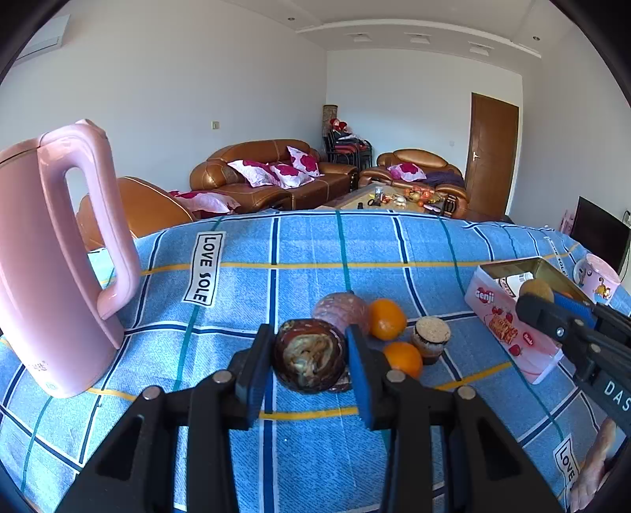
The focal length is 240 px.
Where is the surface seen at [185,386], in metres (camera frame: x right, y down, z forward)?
(-0.095, 0.091, 0.155)

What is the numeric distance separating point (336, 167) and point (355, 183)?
13.86 inches

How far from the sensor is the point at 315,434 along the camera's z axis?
13.2 centimetres

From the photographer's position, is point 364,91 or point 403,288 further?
point 364,91

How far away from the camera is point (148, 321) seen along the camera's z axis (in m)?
0.203

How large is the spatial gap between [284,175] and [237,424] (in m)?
2.409

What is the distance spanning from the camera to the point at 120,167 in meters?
1.399

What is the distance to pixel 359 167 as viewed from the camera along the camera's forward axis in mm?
3478

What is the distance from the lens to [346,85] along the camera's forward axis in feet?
11.056

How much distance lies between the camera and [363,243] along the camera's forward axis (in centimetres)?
28.0

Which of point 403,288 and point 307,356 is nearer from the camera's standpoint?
point 307,356

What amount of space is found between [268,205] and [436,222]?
5.443 ft

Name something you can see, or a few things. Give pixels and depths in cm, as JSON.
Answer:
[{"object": "dark mottled fruit", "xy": [310, 356], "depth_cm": 9.7}]

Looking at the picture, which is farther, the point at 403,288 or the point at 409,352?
the point at 403,288

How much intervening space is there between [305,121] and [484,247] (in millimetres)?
3865

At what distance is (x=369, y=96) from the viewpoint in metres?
3.306

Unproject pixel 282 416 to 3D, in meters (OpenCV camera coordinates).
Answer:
(-0.017, 0.100, 0.142)

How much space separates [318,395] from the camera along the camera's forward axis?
15.9 cm
